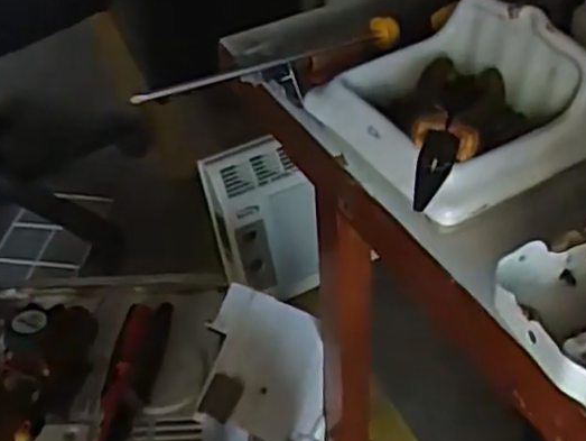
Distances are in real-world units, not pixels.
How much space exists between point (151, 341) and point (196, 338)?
0.268 ft

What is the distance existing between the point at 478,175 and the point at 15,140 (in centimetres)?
143.3

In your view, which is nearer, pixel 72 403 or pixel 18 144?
pixel 72 403

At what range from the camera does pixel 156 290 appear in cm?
105.7

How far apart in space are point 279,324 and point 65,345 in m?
0.28

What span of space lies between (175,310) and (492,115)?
66.5 cm

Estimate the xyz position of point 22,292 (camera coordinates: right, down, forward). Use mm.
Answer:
(-376, 99, 1057)

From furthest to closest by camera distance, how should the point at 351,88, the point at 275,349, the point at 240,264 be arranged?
the point at 240,264
the point at 275,349
the point at 351,88

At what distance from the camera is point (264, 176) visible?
126.8 centimetres

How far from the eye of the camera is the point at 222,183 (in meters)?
1.25

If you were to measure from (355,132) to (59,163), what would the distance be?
4.374 ft

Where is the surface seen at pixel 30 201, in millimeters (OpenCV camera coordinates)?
(-539, -40, 1547)

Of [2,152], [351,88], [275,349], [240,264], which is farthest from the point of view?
[2,152]

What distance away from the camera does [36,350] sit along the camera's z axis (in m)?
0.94

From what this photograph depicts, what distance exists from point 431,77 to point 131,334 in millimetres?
572

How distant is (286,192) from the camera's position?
4.178 ft

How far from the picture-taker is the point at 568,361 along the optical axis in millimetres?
346

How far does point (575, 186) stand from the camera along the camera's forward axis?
488 mm

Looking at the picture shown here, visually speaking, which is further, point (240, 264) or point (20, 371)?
point (240, 264)

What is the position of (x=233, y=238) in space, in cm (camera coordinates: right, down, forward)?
(-10.1, 3.0, 129.5)

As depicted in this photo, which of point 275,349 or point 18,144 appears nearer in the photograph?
point 275,349

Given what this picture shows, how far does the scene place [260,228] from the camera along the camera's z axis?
129.9 cm

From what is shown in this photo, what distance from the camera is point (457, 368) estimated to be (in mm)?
968
